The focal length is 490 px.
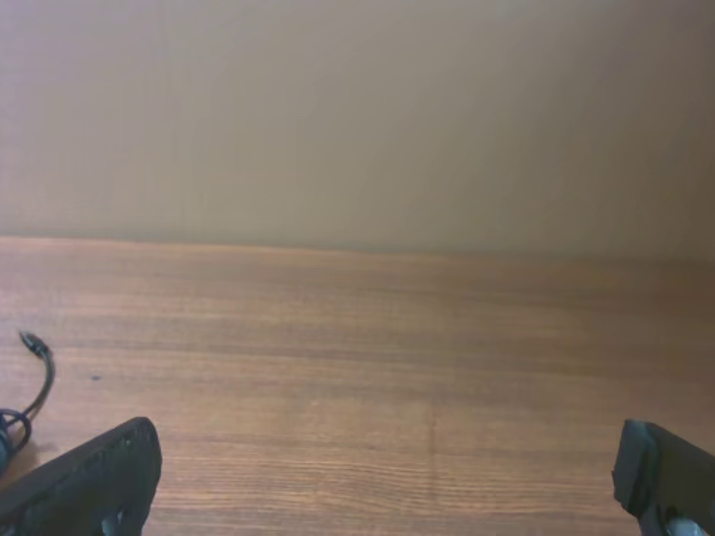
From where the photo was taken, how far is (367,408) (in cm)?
36.7

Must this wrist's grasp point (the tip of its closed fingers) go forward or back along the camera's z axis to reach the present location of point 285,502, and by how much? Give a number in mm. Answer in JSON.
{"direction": "forward", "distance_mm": 199}

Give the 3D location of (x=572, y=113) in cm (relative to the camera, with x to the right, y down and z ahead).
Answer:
(25.8, -18.5, 55.7)

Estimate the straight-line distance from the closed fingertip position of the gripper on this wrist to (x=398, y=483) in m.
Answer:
0.24

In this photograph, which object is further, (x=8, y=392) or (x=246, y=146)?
(x=246, y=146)

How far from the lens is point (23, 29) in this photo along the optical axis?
1.792 feet

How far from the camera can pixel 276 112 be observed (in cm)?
57.3

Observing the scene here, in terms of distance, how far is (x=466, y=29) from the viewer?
523mm

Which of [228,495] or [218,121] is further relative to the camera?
[218,121]

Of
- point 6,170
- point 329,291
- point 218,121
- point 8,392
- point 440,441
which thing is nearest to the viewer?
point 440,441

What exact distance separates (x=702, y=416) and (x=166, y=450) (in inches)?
15.81

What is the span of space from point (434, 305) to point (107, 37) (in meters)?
0.46

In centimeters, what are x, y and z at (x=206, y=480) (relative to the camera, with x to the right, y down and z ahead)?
(-9.4, 13.3, 30.9)

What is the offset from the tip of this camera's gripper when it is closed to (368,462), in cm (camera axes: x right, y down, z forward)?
(0.1, 9.5, 22.7)

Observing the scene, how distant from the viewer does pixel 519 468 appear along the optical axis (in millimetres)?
316

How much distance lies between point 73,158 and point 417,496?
1.839 feet

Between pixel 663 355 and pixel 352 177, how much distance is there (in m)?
0.39

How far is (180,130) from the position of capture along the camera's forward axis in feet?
1.93

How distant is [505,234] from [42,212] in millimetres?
594

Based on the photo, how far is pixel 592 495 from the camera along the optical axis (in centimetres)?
29.6

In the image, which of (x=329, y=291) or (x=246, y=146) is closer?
(x=329, y=291)

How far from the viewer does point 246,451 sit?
1.082 feet

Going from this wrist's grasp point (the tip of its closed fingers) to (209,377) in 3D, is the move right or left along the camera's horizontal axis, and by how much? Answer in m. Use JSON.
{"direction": "left", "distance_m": 0.125}

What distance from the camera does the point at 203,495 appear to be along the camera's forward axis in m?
0.30

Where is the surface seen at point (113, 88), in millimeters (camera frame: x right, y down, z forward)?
(-275, -204, 569)

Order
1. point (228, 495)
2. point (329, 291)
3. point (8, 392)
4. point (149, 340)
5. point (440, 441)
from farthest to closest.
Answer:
point (329, 291) → point (149, 340) → point (8, 392) → point (440, 441) → point (228, 495)

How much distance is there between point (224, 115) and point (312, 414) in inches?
14.90
